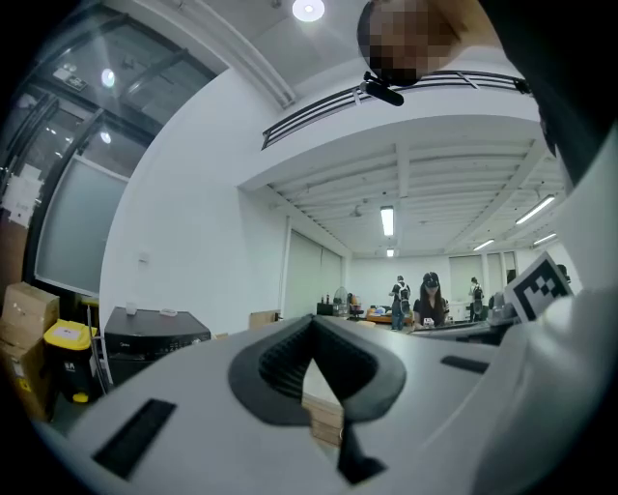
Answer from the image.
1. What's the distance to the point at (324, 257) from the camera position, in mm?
4157 mm.
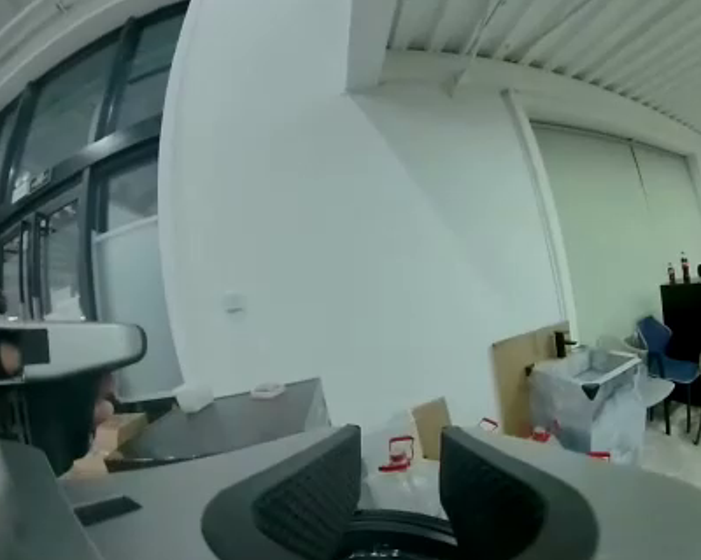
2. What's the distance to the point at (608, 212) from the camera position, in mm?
1491 mm.
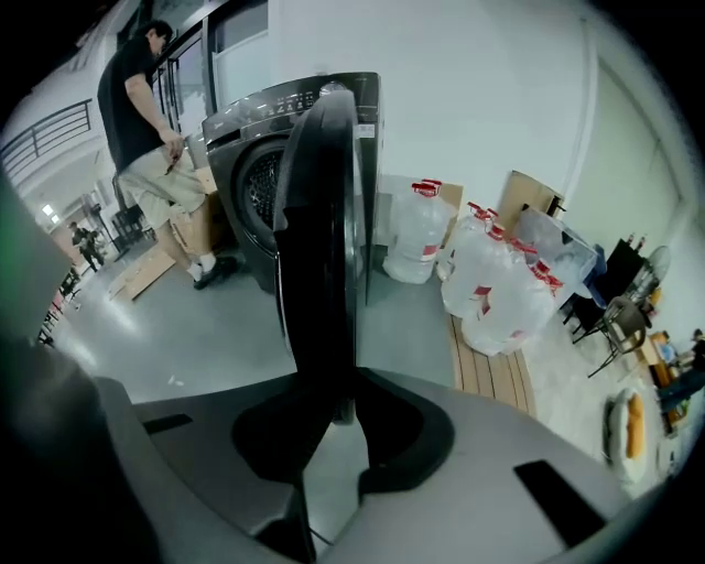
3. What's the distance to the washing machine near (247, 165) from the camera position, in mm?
394 mm.
